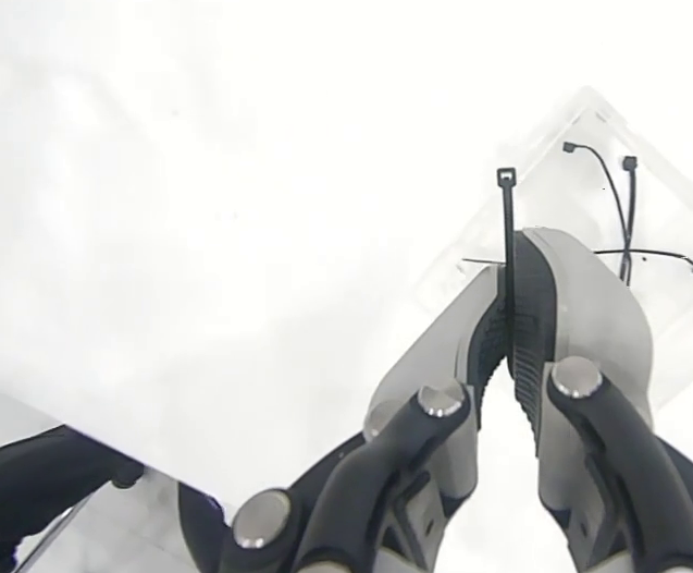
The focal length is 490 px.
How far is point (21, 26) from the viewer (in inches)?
10.51

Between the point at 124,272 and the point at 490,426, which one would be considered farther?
the point at 124,272

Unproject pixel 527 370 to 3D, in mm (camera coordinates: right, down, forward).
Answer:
(42, 20, 107)

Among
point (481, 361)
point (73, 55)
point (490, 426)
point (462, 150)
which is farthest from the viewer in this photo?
point (73, 55)

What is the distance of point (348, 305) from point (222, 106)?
10.0 centimetres

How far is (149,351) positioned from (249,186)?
108 millimetres

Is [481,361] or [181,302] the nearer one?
[481,361]

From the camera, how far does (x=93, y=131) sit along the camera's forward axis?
266 mm

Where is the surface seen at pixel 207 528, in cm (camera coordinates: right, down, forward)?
(-19.4, 38.1, 90.4)

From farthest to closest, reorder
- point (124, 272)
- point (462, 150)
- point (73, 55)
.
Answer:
point (124, 272), point (73, 55), point (462, 150)

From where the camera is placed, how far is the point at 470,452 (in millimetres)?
89

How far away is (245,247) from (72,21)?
11.9 cm

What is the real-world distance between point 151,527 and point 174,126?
1.444 metres

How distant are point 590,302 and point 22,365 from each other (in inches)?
12.75

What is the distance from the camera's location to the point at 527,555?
0.741 ft

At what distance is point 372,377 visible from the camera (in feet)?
0.776

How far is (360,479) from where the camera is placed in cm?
7.8

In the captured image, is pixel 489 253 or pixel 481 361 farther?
pixel 489 253

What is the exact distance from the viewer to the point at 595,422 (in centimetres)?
7.3

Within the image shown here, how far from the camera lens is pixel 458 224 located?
195mm

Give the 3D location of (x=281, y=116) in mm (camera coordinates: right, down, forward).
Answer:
(-24, -72, 220)

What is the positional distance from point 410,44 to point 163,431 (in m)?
0.236

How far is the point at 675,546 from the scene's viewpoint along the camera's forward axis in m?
0.054
